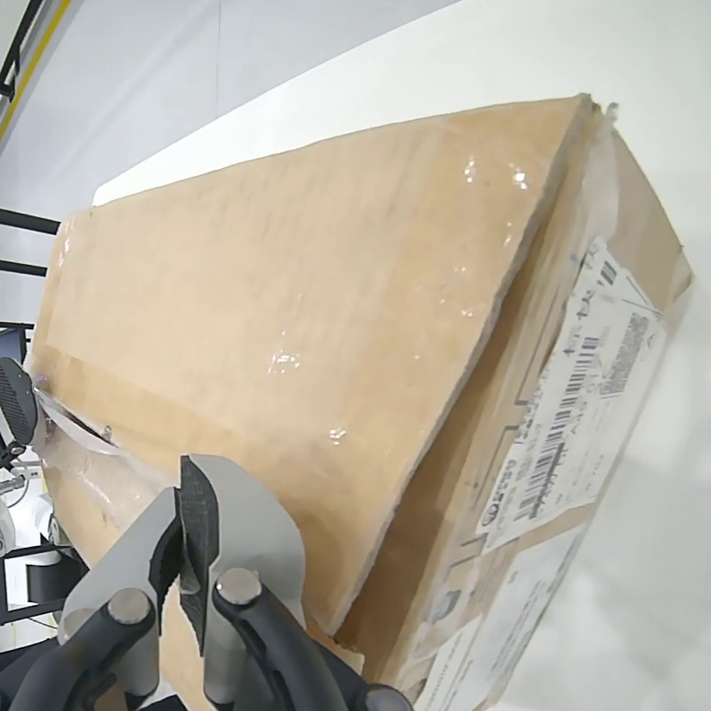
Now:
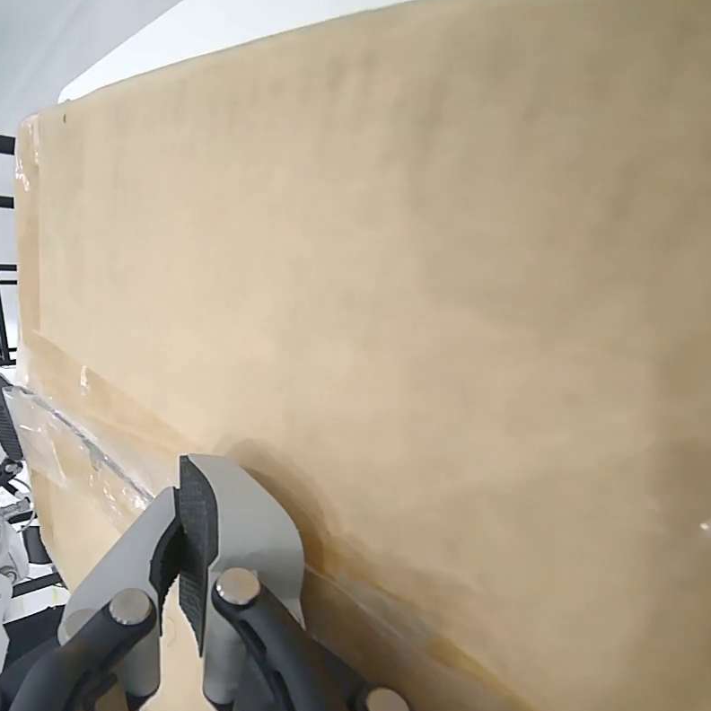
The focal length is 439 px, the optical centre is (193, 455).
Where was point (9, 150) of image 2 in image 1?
[50, 230]
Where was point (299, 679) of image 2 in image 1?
on the gripper
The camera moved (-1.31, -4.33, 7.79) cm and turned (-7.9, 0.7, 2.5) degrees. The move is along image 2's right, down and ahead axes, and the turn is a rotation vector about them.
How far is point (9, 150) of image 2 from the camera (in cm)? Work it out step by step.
Match in image 1: (50, 230)
Lens distortion: too large to triangulate
Depth ≈ 64.5 cm
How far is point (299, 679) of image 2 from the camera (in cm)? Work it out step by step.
Match in image 1: it moves with the camera, so can't triangulate
Depth ≈ 6.6 cm
